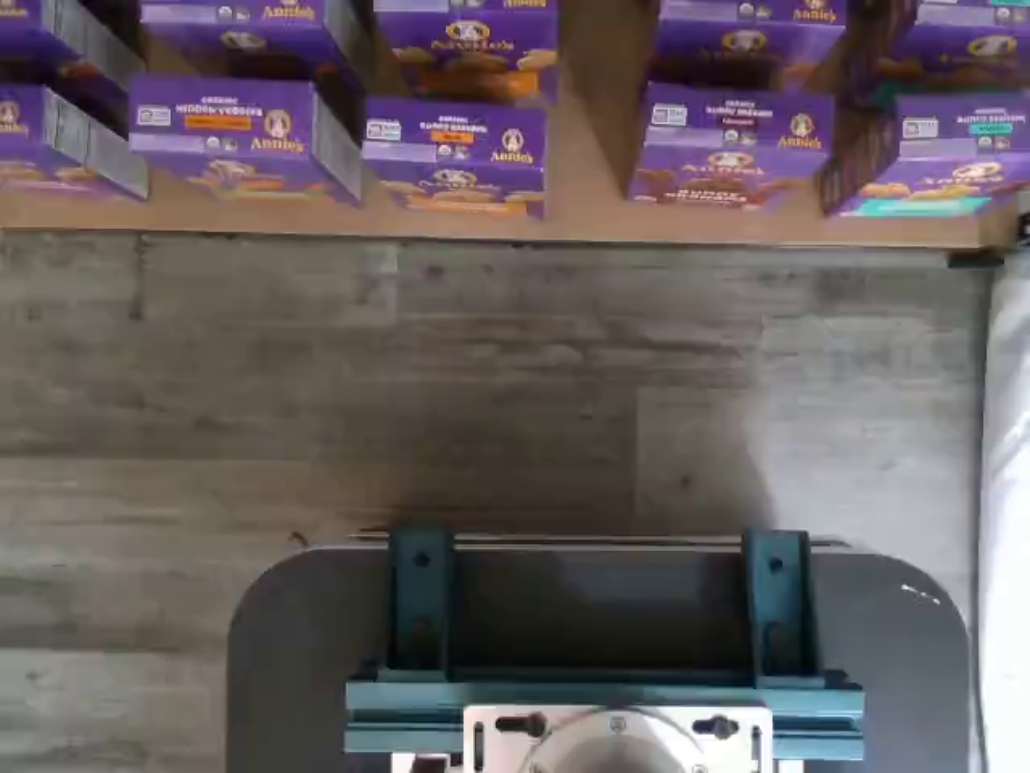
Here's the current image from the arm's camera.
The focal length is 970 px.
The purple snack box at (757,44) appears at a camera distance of 748 mm.
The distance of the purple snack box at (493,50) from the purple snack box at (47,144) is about 351 mm.
